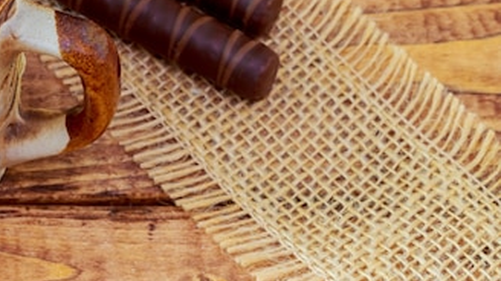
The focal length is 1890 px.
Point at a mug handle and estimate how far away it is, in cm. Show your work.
Position in the image: (81, 60)
Edge pixels: (57, 153), (67, 12)
Size in the image = √((67 - 57)² + (153 - 12)²) = 141 px
Real size ≈ 3.6 cm
Depth = focal length × real size / size in the image = 1890 × 3.6 / 141 = 48.3 cm
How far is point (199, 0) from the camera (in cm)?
57.5
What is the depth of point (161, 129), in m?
0.570
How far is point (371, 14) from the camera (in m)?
0.593
